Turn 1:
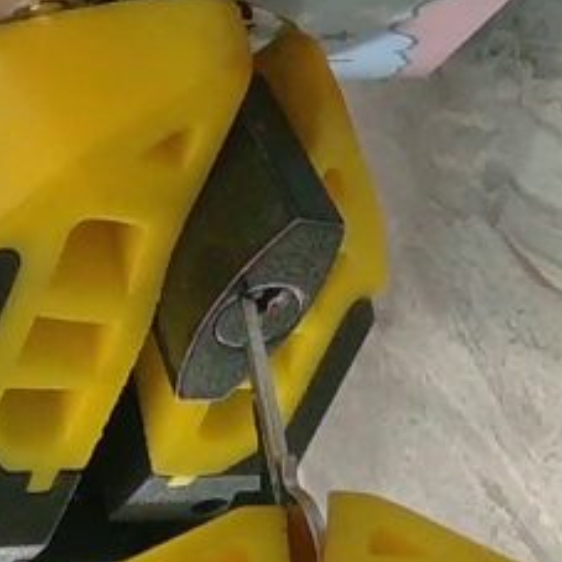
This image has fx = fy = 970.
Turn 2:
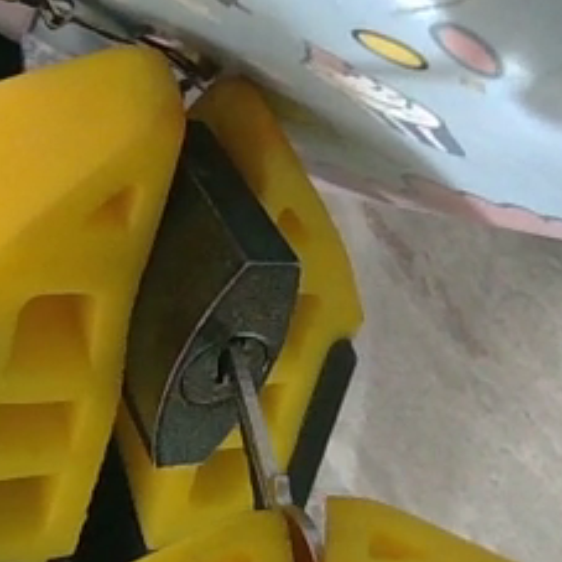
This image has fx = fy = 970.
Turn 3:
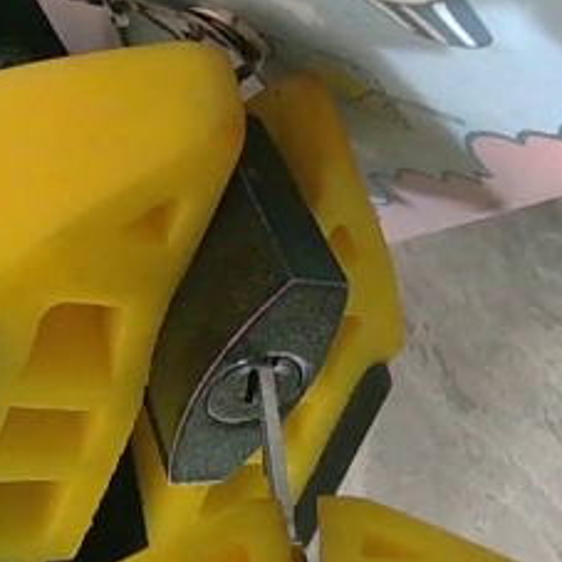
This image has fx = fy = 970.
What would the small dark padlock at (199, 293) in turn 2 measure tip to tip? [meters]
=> 0.035 meters
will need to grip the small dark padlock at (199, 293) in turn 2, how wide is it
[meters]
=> 0.018 meters
